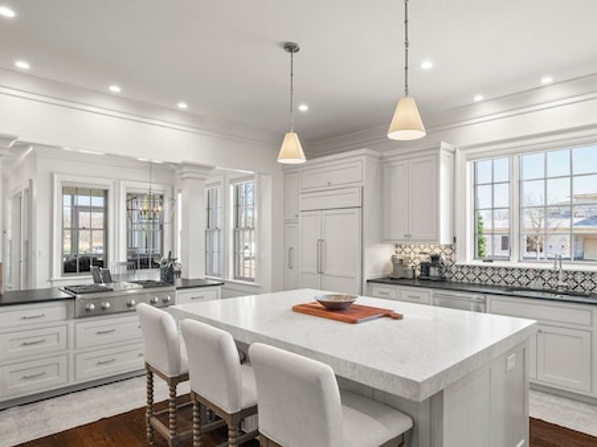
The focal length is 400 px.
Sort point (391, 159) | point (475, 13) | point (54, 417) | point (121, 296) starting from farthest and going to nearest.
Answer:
point (391, 159), point (121, 296), point (54, 417), point (475, 13)

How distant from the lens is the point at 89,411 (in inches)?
137

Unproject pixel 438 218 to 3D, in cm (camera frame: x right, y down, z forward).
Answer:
(164, -5, 452)

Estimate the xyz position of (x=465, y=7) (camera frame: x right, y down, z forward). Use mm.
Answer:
(1138, -1465, 2681)

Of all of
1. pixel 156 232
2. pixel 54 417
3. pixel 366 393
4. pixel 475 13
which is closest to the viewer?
pixel 366 393

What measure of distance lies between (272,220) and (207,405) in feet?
13.1

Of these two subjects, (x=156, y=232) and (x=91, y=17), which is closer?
(x=91, y=17)

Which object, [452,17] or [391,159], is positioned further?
[391,159]

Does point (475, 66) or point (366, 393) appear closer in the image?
point (366, 393)

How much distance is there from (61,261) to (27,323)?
9.87 ft

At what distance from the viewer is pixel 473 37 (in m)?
3.07

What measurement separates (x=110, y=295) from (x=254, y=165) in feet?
8.47

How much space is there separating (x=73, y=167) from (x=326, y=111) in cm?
409

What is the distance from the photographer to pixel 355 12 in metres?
2.82

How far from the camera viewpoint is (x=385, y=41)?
319 cm

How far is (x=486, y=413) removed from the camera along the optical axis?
75.9 inches

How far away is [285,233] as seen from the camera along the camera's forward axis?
6.17m

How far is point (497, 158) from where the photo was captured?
440 cm

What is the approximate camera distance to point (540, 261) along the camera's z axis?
4.06 m

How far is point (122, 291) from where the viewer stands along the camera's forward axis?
4265 mm

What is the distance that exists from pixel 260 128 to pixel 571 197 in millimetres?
3965

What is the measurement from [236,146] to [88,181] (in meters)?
2.68

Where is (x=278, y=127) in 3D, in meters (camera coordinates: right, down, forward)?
(-0.25, -1.34, 5.74)
